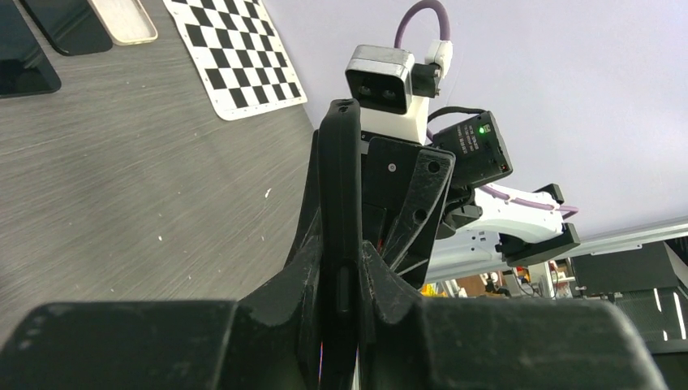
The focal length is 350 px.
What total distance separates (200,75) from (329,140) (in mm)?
546

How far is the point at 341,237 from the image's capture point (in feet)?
0.34

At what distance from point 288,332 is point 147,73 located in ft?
1.74

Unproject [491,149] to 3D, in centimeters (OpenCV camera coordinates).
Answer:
(12.3, -3.8, 29.2)

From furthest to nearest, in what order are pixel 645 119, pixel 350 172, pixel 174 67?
pixel 645 119, pixel 174 67, pixel 350 172

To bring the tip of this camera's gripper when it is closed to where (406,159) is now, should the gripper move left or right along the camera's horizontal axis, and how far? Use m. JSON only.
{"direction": "right", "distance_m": 0.046}

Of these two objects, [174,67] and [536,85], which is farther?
[536,85]

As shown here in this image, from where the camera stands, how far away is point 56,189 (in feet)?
1.12

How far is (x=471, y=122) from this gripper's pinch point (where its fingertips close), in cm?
20.4

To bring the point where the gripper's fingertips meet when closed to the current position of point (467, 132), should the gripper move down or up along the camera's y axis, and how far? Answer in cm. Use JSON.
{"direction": "up", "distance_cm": 7.3}

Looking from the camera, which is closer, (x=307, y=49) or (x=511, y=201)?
(x=511, y=201)

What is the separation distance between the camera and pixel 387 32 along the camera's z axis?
0.77 meters

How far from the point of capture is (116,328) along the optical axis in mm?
32

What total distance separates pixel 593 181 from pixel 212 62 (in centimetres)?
82.5

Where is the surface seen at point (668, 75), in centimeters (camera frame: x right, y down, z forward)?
(61.8, -22.8, 66.1)

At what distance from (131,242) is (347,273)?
0.38 meters

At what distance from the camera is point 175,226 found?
44.8 centimetres

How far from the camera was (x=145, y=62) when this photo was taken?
0.48m

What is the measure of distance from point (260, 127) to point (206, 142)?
15.1 cm

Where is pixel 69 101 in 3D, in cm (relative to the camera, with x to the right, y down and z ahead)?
(-29.8, -10.2, 37.5)

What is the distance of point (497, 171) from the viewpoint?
301 millimetres

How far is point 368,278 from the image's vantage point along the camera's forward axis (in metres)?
0.09

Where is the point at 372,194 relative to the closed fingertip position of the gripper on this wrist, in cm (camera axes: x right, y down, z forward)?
(2.4, -1.9, 10.6)

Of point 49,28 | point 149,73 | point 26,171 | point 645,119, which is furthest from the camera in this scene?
point 645,119

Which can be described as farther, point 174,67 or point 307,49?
point 307,49

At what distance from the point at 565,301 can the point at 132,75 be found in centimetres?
54.2

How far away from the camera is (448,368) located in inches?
1.19
